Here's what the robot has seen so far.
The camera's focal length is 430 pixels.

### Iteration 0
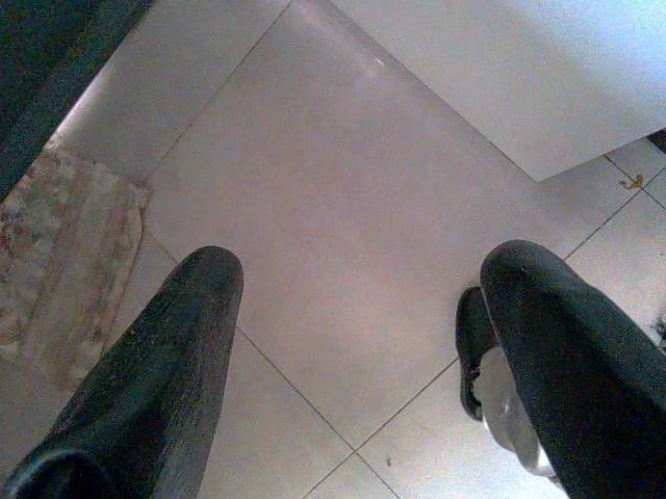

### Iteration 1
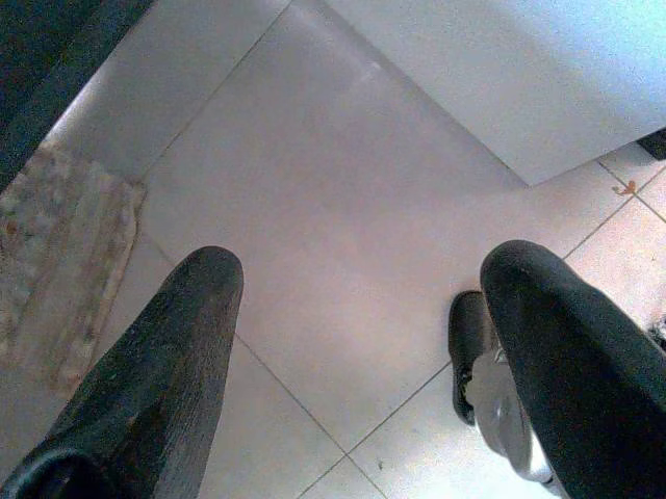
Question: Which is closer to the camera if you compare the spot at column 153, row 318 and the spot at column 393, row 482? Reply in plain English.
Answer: From the camera's viewpoint, the closer of the spot at column 153, row 318 and the spot at column 393, row 482 is the spot at column 153, row 318.

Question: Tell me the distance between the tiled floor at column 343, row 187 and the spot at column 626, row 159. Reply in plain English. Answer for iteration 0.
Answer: From the tiled floor at column 343, row 187 to the spot at column 626, row 159 it is 40.3 cm.

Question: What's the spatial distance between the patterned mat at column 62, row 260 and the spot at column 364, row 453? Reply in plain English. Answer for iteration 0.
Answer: Straight-line distance, the patterned mat at column 62, row 260 to the spot at column 364, row 453: 59.0 cm.

